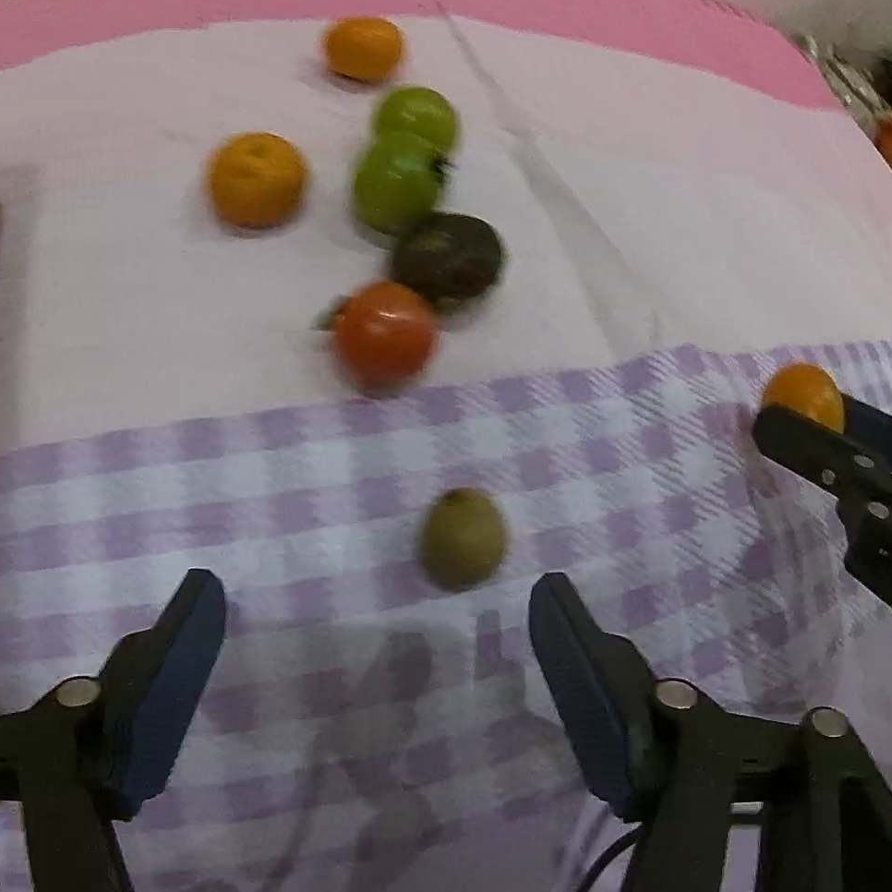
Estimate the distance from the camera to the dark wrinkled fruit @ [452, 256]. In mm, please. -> 173mm
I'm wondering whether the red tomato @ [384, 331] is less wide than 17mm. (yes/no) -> no
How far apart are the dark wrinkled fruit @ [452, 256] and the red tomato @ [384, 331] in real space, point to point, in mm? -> 37mm
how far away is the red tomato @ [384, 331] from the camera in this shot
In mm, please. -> 159mm
